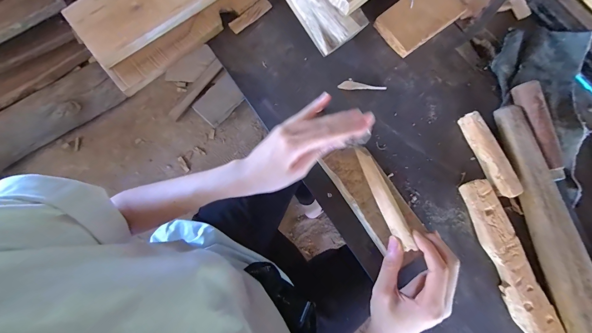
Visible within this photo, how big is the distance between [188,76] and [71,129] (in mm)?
510

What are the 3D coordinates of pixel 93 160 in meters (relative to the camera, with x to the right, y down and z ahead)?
(-0.827, -0.023, 1.128)

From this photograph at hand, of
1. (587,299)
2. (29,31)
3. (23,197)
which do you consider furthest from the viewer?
(29,31)

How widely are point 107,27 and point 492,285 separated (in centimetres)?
61.4

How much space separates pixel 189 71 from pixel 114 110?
34.5 cm

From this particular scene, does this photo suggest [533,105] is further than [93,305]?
Yes

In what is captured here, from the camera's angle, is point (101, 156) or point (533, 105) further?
point (101, 156)

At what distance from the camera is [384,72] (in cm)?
39.8

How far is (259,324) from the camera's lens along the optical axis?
1.067ft

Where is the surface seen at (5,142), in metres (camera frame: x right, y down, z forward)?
(-1.093, -0.090, 1.038)

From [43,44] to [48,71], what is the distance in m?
0.110

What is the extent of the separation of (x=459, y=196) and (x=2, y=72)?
157.2cm

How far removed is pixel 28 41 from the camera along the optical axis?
3.437ft

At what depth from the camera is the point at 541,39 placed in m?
0.387

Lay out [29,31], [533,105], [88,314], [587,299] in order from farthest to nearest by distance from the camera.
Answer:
[29,31], [533,105], [587,299], [88,314]

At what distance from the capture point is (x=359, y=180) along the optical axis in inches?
13.33

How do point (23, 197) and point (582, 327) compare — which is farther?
point (582, 327)

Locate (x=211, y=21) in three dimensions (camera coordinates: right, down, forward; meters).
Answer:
(-0.119, -0.206, 0.391)

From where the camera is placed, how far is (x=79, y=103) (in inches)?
42.74

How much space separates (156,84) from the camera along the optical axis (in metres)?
1.123

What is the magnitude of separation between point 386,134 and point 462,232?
0.525 ft

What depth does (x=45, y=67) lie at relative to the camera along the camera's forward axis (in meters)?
1.128

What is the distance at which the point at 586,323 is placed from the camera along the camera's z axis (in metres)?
0.299
